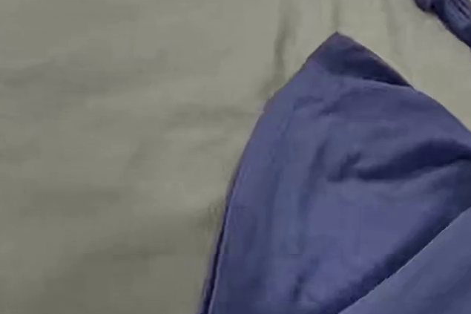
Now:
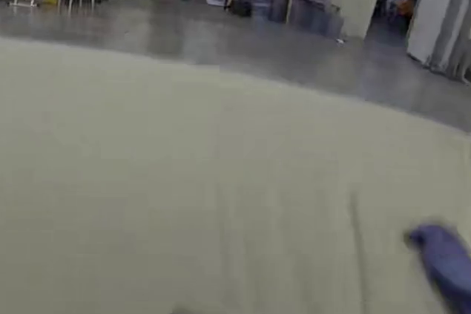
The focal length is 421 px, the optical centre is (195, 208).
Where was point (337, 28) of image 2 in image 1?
out of view
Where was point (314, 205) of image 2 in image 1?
out of view
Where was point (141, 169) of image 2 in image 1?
out of view
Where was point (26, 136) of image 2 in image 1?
out of view
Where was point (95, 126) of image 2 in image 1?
out of view
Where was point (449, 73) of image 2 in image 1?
out of view
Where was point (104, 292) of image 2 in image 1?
out of view
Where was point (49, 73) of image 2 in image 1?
out of view
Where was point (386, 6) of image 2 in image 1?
out of view
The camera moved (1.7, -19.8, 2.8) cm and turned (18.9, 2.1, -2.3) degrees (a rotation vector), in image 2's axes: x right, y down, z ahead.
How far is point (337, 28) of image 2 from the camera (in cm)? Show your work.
Match in image 1: out of view, so can't triangulate
Depth: about 579.4 cm
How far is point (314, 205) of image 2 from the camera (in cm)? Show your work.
Match in image 1: out of view, so can't triangulate
Depth: about 61.5 cm
